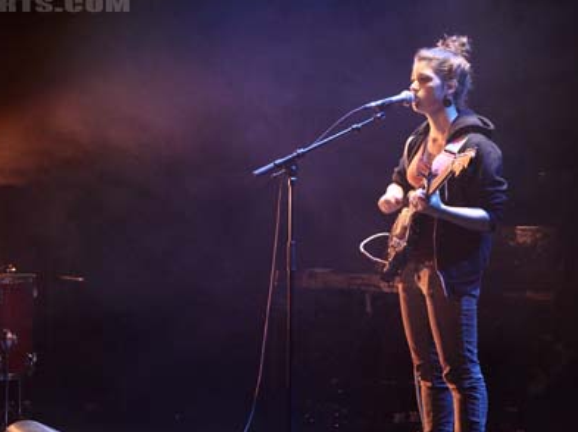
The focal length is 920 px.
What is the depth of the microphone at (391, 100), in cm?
397.7
